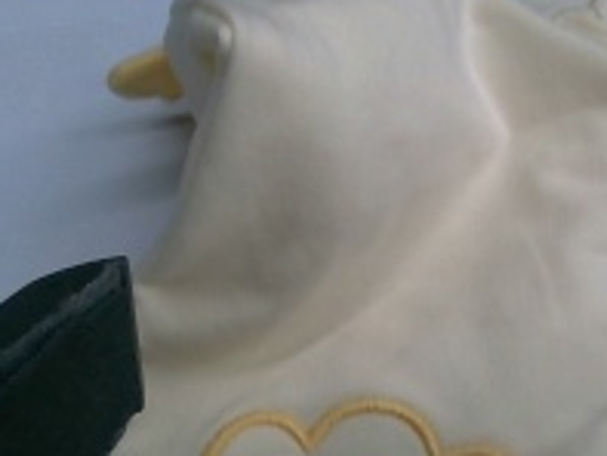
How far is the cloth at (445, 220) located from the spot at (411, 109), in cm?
Approximately 2.6 cm.
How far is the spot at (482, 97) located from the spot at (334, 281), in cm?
Approximately 6.0 cm.
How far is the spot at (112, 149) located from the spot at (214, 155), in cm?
Approximately 11.9 cm.
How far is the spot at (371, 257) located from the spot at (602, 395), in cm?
Approximately 5.5 cm.
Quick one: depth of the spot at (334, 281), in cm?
Around 13.7 cm.
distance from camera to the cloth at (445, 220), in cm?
Depth: 14.8 cm.
